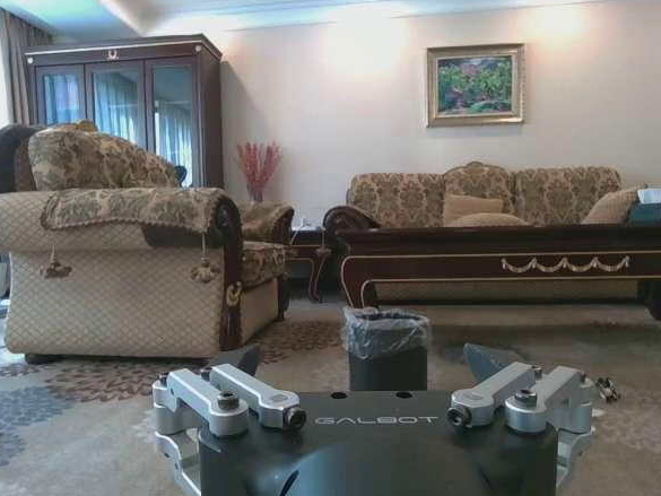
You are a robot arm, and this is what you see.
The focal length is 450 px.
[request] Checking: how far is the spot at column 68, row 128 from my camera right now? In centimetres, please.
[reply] 180.0 cm
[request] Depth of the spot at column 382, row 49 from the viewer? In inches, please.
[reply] 150.7 in
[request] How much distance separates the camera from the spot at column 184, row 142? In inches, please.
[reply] 145.8 in
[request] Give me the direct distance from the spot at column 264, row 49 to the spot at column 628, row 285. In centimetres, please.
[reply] 339.2 cm
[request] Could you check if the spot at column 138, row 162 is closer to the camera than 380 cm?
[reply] yes
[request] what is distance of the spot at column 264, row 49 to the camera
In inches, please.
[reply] 156.0 in
